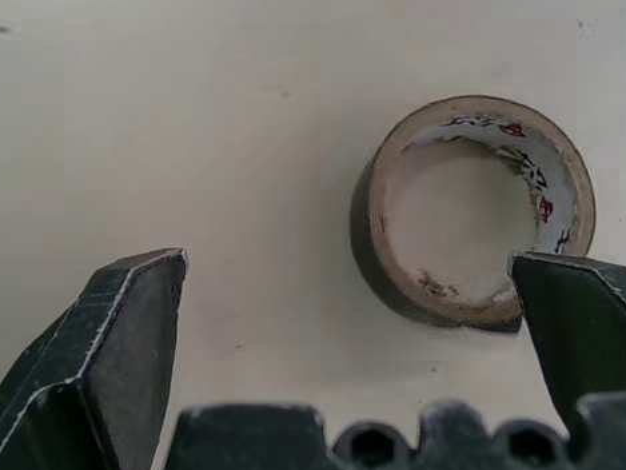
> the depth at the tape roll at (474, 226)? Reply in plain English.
The range from the camera to the tape roll at (474, 226) is 4.7 inches.
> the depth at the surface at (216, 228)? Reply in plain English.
The range from the camera to the surface at (216, 228) is 4.7 inches.
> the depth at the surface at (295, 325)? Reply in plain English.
The range from the camera to the surface at (295, 325) is 4.6 inches.
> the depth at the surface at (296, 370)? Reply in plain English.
The range from the camera to the surface at (296, 370) is 4.5 inches.
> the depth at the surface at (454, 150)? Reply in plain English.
The range from the camera to the surface at (454, 150) is 4.9 inches.
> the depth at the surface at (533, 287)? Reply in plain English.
The range from the camera to the surface at (533, 287) is 4.0 inches.
